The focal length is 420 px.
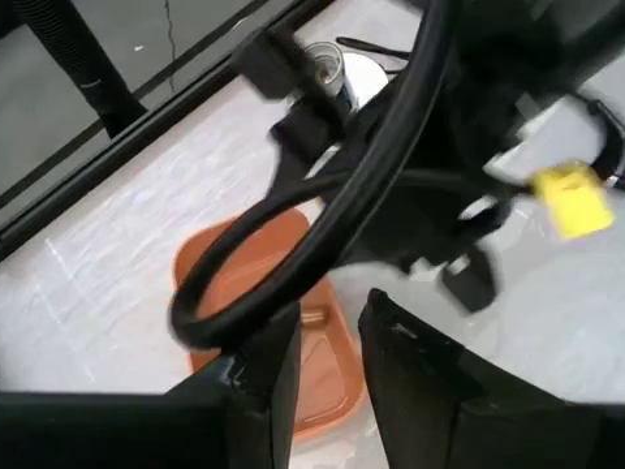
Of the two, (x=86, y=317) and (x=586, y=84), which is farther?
(x=586, y=84)

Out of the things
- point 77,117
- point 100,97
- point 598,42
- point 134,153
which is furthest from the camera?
point 77,117

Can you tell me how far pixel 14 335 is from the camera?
358 millimetres

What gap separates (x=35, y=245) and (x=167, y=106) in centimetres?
20.0

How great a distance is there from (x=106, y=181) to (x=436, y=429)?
17.53 inches

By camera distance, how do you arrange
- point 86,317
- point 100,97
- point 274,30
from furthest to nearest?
1. point 100,97
2. point 86,317
3. point 274,30

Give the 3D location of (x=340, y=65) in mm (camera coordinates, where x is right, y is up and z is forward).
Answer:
(21, 130, 330)

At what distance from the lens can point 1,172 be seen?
5.701 feet

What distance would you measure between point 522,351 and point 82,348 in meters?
0.342

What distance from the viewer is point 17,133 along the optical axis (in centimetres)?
184.0

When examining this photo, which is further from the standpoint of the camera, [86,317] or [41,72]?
[41,72]

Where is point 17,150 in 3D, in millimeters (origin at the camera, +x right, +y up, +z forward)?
(-1333, 380, 1788)

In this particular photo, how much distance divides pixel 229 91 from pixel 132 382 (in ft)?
1.033

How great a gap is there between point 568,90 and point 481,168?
0.048 meters

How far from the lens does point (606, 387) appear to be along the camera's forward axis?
0.279 metres

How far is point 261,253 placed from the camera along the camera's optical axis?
1.116ft

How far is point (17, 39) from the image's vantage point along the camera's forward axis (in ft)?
7.307

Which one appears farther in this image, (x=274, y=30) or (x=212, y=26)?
(x=212, y=26)

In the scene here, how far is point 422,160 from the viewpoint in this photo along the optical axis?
160 millimetres

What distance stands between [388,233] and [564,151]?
0.275 meters

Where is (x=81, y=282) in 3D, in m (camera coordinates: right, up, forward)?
(-0.216, -0.044, 0.375)

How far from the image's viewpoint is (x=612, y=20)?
0.149 meters

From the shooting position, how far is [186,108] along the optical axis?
0.454m
